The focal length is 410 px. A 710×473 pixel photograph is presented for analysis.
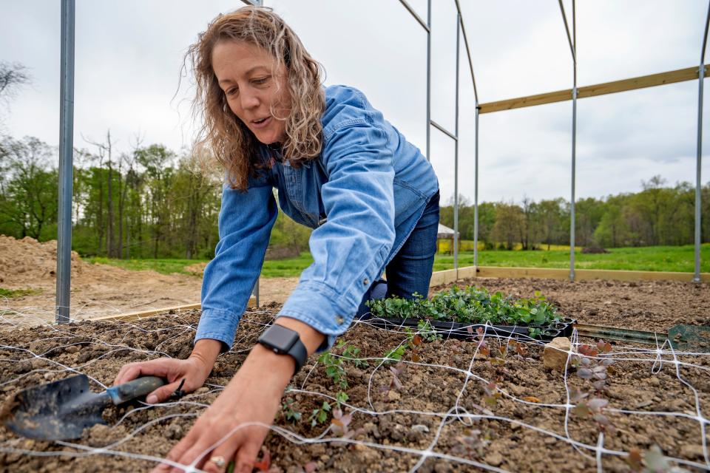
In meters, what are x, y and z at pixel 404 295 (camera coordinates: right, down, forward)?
(0.25, 0.30, 2.12)

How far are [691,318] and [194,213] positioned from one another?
5.64 m

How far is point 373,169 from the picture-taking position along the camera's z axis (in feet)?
3.33

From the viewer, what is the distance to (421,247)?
6.72ft

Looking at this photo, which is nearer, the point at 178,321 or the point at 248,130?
the point at 248,130

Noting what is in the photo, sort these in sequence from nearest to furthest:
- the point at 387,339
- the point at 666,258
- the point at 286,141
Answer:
the point at 286,141 → the point at 387,339 → the point at 666,258

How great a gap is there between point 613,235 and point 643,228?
634 millimetres

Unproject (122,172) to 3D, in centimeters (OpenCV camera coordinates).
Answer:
(-255, -70, 449)

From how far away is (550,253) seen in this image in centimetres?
973

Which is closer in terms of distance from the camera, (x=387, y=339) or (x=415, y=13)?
(x=387, y=339)

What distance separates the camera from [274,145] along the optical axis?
1.41 meters

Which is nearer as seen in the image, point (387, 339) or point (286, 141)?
point (286, 141)

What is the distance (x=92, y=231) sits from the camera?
425cm

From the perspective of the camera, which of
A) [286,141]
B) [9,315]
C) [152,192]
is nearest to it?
[286,141]

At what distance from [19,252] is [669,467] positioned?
3.52m

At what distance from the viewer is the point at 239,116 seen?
121cm

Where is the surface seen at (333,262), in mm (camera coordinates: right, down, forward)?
(-41, 50, 775)

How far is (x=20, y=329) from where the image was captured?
160cm

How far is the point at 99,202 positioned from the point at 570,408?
4.73 metres

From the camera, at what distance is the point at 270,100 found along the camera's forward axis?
45.5 inches

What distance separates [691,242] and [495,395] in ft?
28.3

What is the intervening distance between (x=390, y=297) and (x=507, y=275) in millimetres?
3230

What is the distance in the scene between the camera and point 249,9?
1173 millimetres
